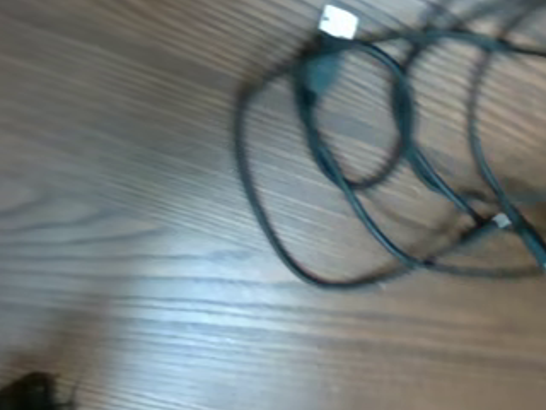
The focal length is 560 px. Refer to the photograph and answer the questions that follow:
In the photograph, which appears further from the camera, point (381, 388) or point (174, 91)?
point (381, 388)

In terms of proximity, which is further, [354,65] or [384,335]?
[384,335]

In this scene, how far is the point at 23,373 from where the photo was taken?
35.1cm

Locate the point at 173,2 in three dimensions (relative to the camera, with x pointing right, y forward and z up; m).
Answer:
(-0.046, 0.262, 0.094)

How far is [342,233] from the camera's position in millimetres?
315

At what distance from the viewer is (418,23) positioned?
26.7cm

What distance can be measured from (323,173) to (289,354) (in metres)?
0.13

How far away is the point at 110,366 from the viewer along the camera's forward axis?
351 mm

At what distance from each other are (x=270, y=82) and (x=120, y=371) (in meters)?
0.20

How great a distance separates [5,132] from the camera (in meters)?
0.29

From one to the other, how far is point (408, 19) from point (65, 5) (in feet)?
0.53

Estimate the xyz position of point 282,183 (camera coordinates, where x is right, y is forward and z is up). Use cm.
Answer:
(0.6, 30.2, 1.1)

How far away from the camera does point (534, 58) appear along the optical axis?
10.81 inches

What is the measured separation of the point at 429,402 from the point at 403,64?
231 millimetres

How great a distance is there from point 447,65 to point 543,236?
0.12m

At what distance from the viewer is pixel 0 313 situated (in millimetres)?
332

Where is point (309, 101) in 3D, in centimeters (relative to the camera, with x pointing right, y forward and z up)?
(1.9, 27.6, 5.1)

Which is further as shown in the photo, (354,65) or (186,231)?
(186,231)

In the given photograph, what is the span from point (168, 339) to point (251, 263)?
0.07 m

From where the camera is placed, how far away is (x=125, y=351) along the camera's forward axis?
1.135ft

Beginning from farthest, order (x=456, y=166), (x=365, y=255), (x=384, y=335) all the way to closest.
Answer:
(x=384, y=335) → (x=365, y=255) → (x=456, y=166)

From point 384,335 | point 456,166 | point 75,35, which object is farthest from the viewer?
point 384,335

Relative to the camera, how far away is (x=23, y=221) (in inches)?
12.13
